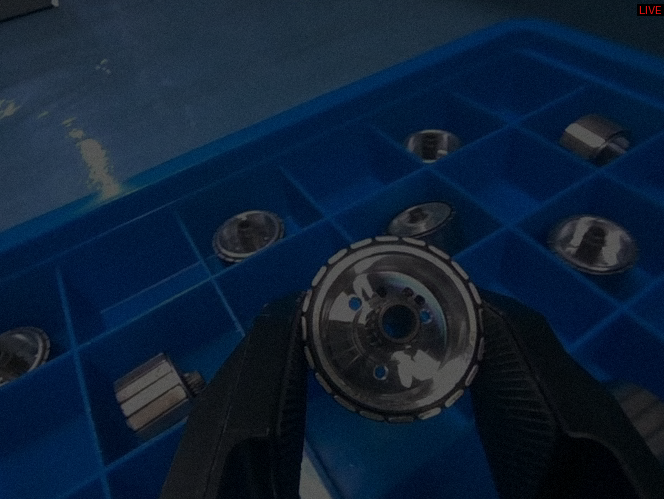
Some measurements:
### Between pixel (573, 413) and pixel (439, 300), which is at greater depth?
pixel (439, 300)

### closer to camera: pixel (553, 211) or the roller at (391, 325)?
roller at (391, 325)

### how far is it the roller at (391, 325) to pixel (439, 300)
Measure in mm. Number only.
11

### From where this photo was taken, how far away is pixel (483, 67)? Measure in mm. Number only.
229

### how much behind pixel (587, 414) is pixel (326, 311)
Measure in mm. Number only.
27

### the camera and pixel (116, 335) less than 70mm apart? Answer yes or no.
no

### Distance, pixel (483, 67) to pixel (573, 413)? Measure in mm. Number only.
210

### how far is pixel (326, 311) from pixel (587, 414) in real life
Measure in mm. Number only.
47

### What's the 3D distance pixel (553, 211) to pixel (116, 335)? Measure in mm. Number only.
173

